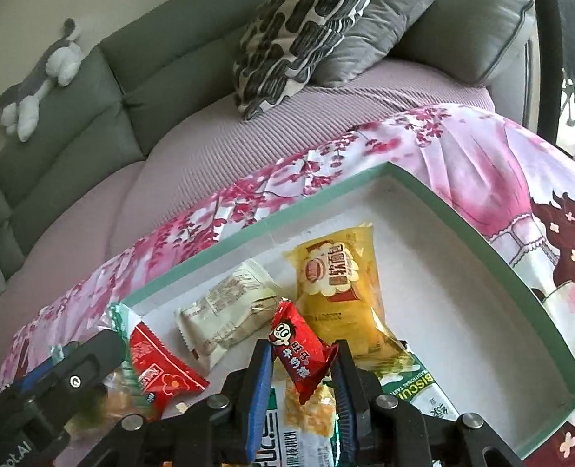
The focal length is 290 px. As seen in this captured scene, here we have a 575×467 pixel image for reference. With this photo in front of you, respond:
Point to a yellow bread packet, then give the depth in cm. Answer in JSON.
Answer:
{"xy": [340, 289], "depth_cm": 13.4}

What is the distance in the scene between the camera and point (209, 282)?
0.824 ft

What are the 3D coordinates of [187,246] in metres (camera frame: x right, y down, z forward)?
(-0.113, 0.013, 0.308)

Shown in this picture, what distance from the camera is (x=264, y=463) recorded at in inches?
4.19

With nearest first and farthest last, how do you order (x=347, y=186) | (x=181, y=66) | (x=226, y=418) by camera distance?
1. (x=226, y=418)
2. (x=347, y=186)
3. (x=181, y=66)

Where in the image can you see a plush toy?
[38, 84]

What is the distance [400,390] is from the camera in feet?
0.366

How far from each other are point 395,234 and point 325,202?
65 millimetres

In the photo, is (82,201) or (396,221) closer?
(396,221)

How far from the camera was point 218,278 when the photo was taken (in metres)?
0.250

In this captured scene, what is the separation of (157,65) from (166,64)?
3.3 cm

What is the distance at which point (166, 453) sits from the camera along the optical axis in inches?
2.11

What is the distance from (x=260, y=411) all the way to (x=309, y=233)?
0.183 m

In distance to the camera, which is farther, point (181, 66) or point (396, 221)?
point (181, 66)

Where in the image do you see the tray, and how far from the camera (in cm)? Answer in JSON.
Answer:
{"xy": [466, 232], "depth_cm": 16.2}

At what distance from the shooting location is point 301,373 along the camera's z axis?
102 mm

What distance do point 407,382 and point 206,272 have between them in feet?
0.632

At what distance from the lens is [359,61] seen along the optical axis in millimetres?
441

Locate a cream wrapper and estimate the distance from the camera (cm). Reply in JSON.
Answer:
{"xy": [228, 312], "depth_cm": 19.4}

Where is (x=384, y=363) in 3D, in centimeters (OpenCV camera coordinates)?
(4.8, 6.3, 12.4)

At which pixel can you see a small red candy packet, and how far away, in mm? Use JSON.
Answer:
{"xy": [298, 354], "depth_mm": 106}

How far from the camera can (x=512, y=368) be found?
0.110 meters
